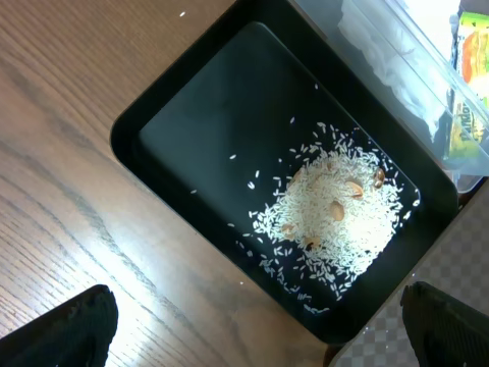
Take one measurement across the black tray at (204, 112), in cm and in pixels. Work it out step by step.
Actual span ~ 28.2 cm
Edges: (180, 57), (403, 280)
Span in the image = sqrt((403 - 180)**2 + (280 - 57)**2) = 315 px
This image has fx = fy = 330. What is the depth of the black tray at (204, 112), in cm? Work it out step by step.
Depth = focal length * actual span / span in the image = 330 * 28.2 / 315 = 29.5 cm
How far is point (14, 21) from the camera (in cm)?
26.9
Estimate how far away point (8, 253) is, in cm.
27.4
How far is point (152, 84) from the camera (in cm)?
26.1
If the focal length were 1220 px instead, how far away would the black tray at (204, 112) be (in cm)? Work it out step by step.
Depth = focal length * actual span / span in the image = 1220 * 28.2 / 315 = 109.2 cm
